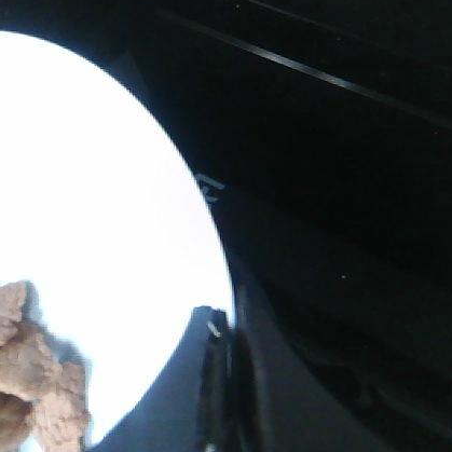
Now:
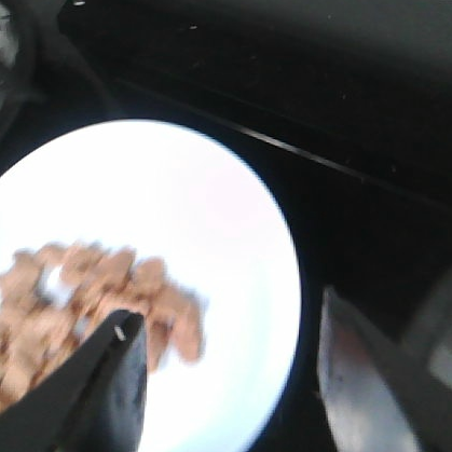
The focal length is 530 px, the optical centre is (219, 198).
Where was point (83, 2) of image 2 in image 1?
out of view
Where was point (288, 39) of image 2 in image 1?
out of view
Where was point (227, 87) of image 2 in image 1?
out of view
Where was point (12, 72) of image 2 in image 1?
out of view
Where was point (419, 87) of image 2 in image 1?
out of view
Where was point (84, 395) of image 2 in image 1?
on the gripper
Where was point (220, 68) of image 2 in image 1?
out of view
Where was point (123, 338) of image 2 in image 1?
on the gripper
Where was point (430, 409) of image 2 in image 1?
on the gripper
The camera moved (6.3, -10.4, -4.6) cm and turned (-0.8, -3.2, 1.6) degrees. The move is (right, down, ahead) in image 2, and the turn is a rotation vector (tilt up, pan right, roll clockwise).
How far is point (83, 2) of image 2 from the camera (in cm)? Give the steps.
Match in image 1: out of view, so can't triangulate
Depth by eye ≈ 34.2 cm
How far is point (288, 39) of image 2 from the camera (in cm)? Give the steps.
Match in image 1: out of view, so can't triangulate
Depth by eye ≈ 29.7 cm
